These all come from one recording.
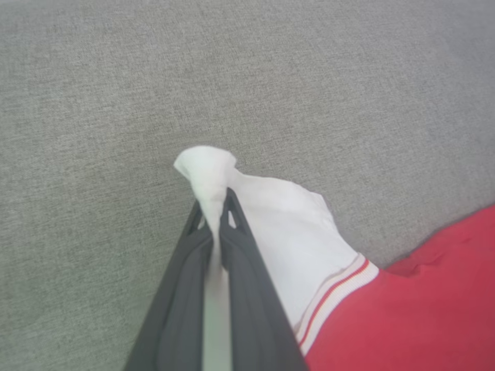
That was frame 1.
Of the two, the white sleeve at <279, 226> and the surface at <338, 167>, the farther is the surface at <338, 167>.
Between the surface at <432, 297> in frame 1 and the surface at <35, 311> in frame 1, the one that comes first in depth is the surface at <35, 311> in frame 1.
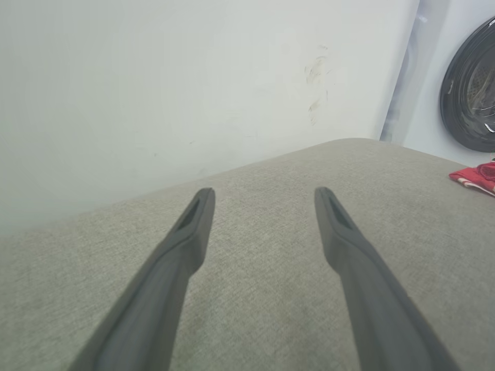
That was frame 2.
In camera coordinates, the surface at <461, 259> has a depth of 18.9 cm.
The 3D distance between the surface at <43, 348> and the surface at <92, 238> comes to 9.0 cm.
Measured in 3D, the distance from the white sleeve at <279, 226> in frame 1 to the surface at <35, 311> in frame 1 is 14.3 cm.
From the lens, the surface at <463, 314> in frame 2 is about 14.6 cm away.
